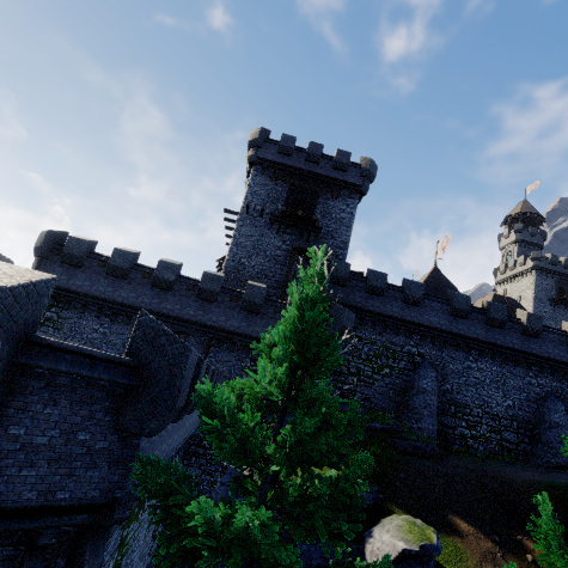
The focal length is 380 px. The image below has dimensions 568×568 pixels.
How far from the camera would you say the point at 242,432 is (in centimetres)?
626

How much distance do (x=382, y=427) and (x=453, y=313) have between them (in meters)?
12.1

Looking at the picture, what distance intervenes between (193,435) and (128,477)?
57.3ft

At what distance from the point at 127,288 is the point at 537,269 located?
6763cm

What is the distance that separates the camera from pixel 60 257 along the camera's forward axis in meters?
24.9

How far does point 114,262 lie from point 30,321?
20220 millimetres

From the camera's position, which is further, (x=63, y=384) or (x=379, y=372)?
(x=379, y=372)

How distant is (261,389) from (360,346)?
77.0 feet

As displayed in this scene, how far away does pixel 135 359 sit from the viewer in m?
7.35

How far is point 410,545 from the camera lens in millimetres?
11944

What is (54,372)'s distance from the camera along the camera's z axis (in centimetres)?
625

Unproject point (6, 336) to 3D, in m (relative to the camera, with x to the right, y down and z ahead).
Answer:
(-3.96, 0.76, 5.37)

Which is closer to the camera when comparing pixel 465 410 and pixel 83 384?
pixel 83 384

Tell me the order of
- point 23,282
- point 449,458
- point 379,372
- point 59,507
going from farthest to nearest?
point 379,372 → point 449,458 → point 59,507 → point 23,282

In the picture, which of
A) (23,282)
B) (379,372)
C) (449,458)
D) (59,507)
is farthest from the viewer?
(379,372)

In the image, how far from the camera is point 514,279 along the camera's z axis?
70.8m

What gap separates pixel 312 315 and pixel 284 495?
10.5 ft

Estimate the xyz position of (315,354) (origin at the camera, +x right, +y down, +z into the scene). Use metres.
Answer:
(0.60, 1.40, 7.50)

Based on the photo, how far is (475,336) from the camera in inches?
1182

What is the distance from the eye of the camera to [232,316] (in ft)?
83.0

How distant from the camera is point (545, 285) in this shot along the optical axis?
6570 centimetres

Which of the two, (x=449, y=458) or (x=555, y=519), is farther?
(x=449, y=458)

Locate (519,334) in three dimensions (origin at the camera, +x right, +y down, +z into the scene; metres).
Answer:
(18.62, 4.04, 30.54)
